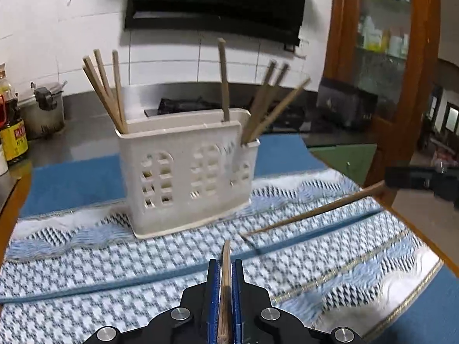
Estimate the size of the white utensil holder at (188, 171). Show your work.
True size ~ 15.8 cm
Opposite edges: (183, 113), (202, 224)
Size in the image = sqrt((202 - 183)**2 + (224 - 113)**2) = 113 px
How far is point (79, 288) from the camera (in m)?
0.224
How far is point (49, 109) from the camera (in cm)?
56.4
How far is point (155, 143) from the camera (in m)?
0.242
